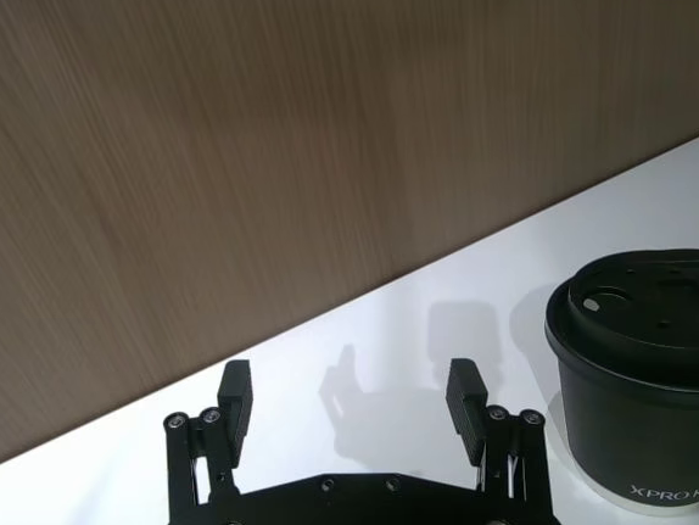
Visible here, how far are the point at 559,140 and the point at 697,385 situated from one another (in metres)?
0.386

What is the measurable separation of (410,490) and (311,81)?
1.016ft

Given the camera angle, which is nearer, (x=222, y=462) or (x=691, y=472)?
(x=222, y=462)

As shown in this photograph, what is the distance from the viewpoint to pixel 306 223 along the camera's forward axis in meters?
0.396

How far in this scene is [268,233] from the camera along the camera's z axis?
1.255 feet

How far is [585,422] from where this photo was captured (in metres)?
0.219

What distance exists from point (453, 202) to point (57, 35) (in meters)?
0.339

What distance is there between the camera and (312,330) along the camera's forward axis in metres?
0.412

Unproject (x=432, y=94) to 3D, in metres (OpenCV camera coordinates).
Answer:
(0.071, -0.142, 0.412)

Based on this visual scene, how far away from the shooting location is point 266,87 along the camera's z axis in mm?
342

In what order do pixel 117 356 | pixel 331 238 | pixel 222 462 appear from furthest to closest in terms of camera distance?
pixel 331 238, pixel 117 356, pixel 222 462

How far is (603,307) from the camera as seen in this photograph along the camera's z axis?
201 millimetres

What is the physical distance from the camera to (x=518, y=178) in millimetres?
496

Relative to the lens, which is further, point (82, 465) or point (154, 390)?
point (154, 390)

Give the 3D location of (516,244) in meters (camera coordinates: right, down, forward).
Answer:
(0.162, -0.018, 0.471)

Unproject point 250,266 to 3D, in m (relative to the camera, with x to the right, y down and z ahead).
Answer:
(-0.080, 0.003, 0.384)

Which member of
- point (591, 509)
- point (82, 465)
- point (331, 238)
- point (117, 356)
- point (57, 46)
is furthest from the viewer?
point (331, 238)

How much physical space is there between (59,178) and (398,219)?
0.887 ft

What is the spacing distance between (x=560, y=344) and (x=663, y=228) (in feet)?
1.036

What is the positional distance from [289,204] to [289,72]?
97mm

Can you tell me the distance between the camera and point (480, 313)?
15.21 inches

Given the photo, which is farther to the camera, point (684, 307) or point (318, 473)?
point (318, 473)

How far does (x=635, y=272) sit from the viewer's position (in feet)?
0.711
